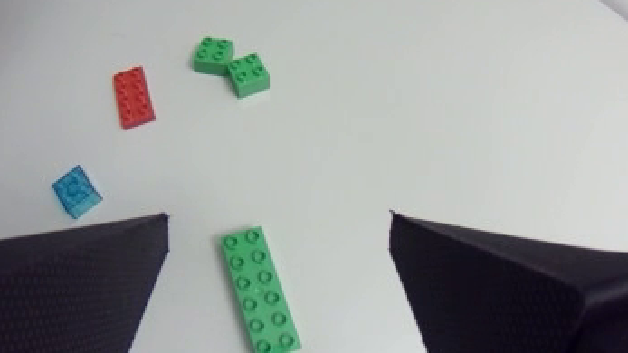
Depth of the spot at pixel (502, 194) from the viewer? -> 0.35 meters
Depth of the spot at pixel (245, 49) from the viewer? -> 0.40 meters
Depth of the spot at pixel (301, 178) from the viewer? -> 0.34 meters
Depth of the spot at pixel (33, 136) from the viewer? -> 0.33 meters
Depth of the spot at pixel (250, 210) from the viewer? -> 0.32 meters
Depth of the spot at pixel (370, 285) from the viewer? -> 0.31 meters
